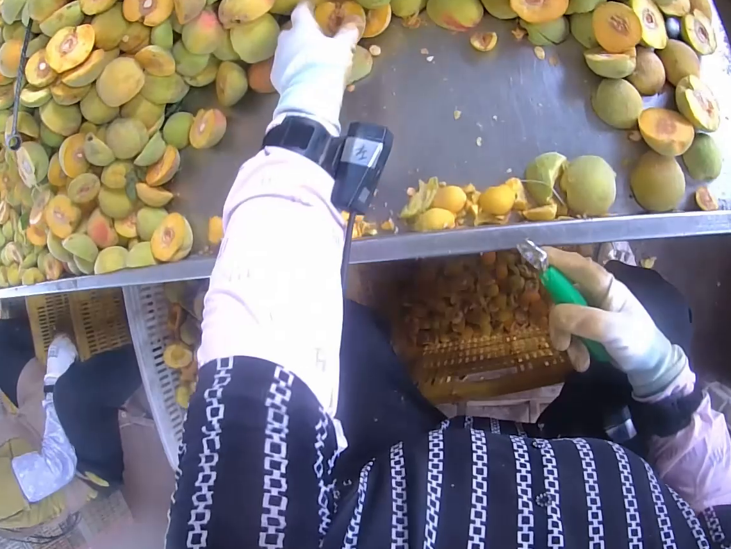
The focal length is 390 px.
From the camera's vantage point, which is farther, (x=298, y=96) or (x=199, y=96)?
(x=199, y=96)

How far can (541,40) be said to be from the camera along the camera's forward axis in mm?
335

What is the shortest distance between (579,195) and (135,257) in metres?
0.542

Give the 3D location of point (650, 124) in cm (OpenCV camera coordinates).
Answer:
(28.6, -15.0, 29.6)

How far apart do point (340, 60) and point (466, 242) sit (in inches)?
7.90

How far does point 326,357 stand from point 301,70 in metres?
0.243

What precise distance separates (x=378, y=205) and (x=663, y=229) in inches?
11.55

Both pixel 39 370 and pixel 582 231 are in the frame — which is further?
pixel 39 370

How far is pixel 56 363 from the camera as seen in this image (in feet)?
2.563

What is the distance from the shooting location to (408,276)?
30.88 inches

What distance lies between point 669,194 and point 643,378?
18.5 centimetres

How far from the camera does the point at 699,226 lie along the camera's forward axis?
0.885 feet

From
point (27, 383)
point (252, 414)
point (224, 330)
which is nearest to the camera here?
point (252, 414)

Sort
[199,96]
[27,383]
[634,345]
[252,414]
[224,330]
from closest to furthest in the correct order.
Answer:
[252,414]
[224,330]
[634,345]
[199,96]
[27,383]

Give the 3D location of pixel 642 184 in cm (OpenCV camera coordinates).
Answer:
(27.8, -9.1, 31.5)

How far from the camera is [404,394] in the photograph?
461 millimetres

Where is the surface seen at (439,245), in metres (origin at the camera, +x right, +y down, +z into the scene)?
(0.066, -0.026, 0.348)

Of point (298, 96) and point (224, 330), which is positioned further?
point (298, 96)

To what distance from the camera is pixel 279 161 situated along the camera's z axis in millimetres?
272

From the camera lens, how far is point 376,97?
40.5cm

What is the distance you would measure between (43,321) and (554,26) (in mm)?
1530

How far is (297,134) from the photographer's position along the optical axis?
0.281 m

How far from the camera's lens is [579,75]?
1.096 feet
